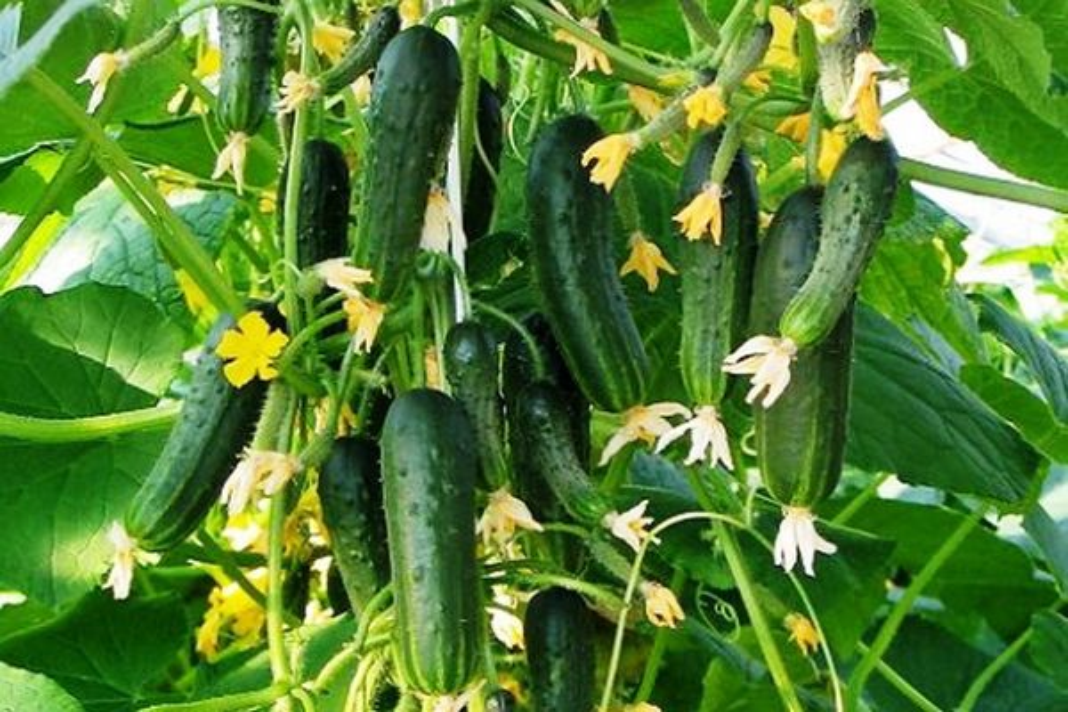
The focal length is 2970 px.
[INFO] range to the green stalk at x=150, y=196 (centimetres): 113.4
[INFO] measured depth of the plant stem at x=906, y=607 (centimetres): 135.8
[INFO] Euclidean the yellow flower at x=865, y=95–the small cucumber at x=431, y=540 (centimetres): 20.2
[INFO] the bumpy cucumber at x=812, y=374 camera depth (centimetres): 96.5
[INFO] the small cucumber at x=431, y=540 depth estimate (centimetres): 97.1
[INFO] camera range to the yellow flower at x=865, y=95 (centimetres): 93.2
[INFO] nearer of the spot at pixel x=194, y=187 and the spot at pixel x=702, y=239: spot at pixel x=702, y=239
